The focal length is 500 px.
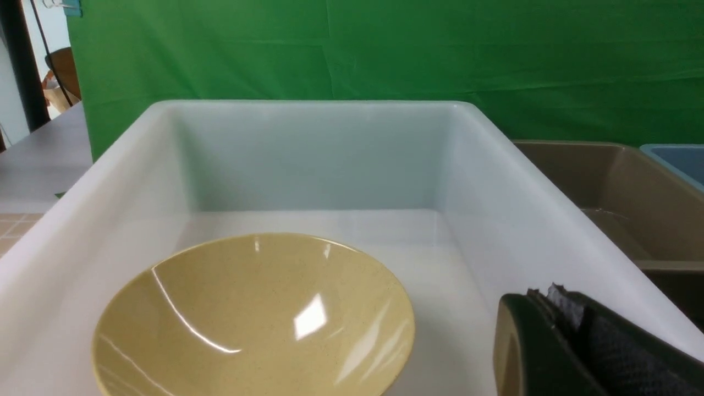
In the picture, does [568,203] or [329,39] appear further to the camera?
[329,39]

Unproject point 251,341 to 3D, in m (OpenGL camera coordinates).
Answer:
(-0.090, -0.120, -0.434)

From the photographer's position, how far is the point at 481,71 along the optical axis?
0.657 m

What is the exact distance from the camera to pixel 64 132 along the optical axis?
3.177ft

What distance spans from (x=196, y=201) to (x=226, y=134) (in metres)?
0.103

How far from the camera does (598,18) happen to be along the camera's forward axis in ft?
2.080

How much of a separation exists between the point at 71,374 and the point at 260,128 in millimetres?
347

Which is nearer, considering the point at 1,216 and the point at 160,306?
the point at 160,306

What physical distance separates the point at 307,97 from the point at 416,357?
0.369 meters

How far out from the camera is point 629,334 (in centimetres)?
9.6

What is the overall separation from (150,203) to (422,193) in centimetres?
34.0

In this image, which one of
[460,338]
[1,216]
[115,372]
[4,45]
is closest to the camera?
[115,372]

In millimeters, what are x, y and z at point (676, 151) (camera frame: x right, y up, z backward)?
(450, 74, -698)

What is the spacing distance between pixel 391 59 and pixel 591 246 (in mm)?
392

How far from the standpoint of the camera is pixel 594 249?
0.327 meters

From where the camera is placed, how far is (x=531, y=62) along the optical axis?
654 mm

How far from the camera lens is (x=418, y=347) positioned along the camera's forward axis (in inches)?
17.87

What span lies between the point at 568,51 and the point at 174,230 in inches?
21.57

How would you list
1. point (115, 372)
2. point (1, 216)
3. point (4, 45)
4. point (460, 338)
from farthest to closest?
1. point (4, 45)
2. point (1, 216)
3. point (460, 338)
4. point (115, 372)

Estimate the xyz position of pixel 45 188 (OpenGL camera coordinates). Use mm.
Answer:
(-464, 23, -750)

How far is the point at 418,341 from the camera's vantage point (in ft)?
1.516

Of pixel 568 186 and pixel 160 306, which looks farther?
pixel 568 186

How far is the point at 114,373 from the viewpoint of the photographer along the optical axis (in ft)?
1.059
